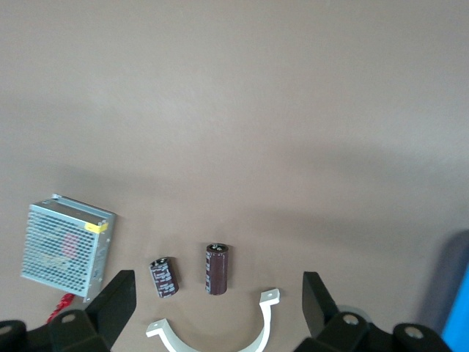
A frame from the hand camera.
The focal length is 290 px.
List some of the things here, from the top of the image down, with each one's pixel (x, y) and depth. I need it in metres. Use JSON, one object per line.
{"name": "silver metal power supply", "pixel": [67, 241], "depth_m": 0.376}
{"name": "dark brown cylindrical capacitor", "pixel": [217, 254], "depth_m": 0.368}
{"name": "dark brown cylindrical capacitor", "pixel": [163, 274], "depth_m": 0.382}
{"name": "white curved plastic bracket", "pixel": [259, 342], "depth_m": 0.392}

